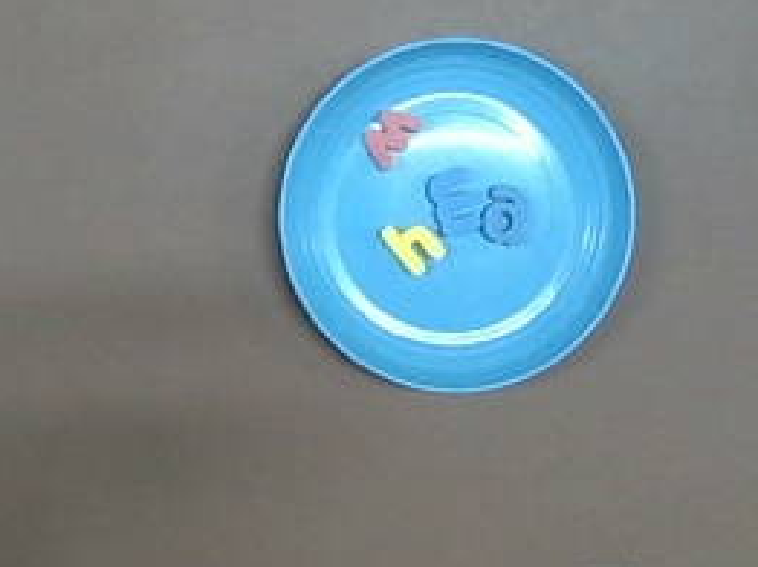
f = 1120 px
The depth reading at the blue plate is twenty-five inches.
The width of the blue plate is eight inches.
